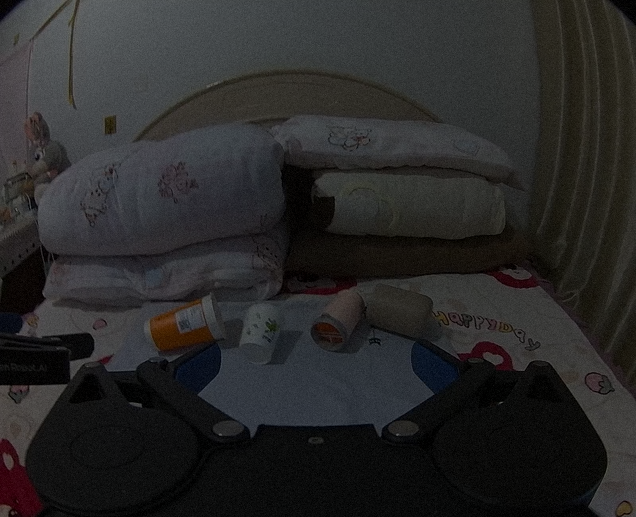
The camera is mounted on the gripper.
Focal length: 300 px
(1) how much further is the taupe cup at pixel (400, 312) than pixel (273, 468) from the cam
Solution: It's 42.5 cm deeper.
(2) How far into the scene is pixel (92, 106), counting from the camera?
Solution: Around 88.9 cm.
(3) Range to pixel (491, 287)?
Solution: I'd estimate 64.7 cm.
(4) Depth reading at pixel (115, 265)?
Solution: Estimated at 55.9 cm.
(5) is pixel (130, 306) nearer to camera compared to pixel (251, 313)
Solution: No
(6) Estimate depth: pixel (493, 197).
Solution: Roughly 61.3 cm.
